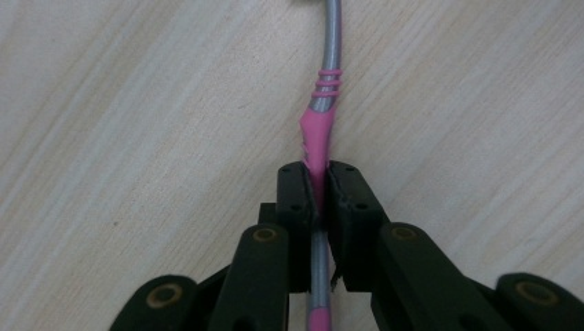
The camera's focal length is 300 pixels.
Prompt: In three-dimensional space, how far apart are the surface at (119, 117) and the surface at (135, 64)? (in cm) A rough figure will do. Number only.
Response: 2

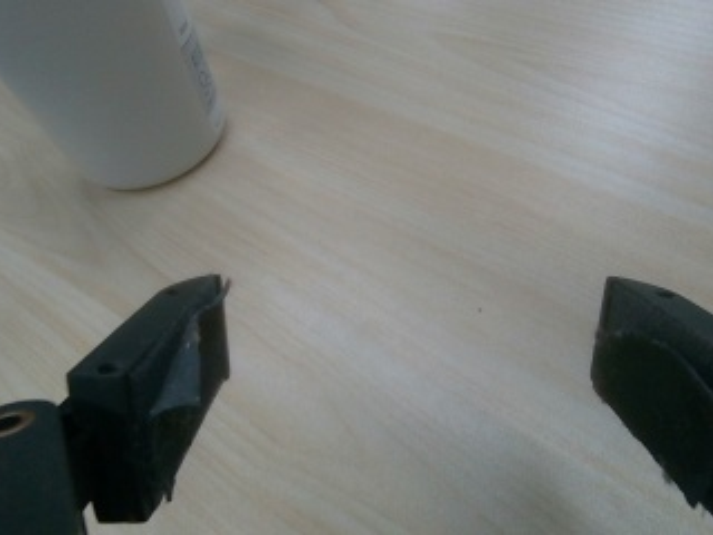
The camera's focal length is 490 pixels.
Prompt: In three-dimensional space, how far apart are the surface at (201, 313) and the surface at (54, 353)? (in cm) A rough figure will do. Number only.
Response: 12

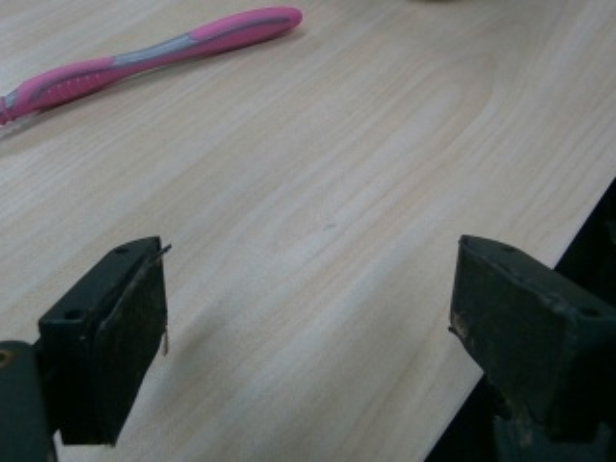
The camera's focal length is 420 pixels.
Prompt: In three-dimensional space, how far apart are the surface at (178, 51) and the surface at (283, 314)? (in cm) A rough figure will do. Number only.
Response: 12

